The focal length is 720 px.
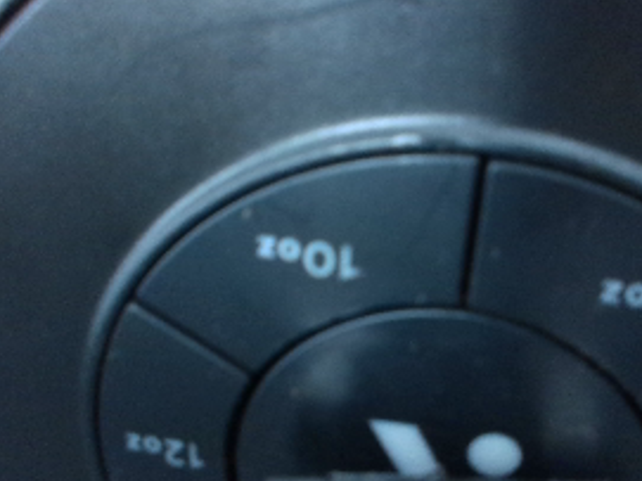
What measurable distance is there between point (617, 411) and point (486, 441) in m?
0.011

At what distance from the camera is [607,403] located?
0.059 meters

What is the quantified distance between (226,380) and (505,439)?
0.083 feet

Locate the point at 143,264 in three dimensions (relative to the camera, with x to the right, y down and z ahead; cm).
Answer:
(-1.5, 0.2, 6.3)

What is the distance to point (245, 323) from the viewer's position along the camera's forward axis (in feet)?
0.207

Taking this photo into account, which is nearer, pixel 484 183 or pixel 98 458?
pixel 484 183

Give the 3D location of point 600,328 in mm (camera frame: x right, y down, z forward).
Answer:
(22, 7, 56)

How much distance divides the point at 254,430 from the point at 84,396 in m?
0.017

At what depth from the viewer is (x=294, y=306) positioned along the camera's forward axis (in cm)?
6.1

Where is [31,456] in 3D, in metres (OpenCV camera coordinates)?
(-0.030, 0.022, 0.077)

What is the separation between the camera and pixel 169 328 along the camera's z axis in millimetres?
65

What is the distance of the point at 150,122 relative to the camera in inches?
2.27

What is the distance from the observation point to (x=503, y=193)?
0.053m

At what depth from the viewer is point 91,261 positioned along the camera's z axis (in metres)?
0.065

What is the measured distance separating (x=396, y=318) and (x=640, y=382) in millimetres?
20

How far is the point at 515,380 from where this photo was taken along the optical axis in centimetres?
6.0

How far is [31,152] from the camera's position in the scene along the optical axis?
61mm

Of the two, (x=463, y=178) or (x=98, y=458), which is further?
(x=98, y=458)
